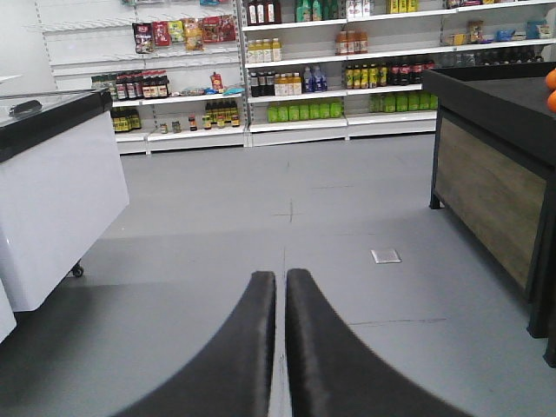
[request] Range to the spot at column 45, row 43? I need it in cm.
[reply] Around 406.1 cm
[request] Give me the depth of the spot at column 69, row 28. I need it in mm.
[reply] Around 3996 mm
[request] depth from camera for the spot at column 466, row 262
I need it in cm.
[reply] Around 186.8 cm
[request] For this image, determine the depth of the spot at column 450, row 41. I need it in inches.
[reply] Around 151.7 in
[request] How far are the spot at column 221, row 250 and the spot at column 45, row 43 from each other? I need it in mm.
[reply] Around 3176 mm
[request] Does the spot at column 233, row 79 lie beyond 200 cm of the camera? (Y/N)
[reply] Y
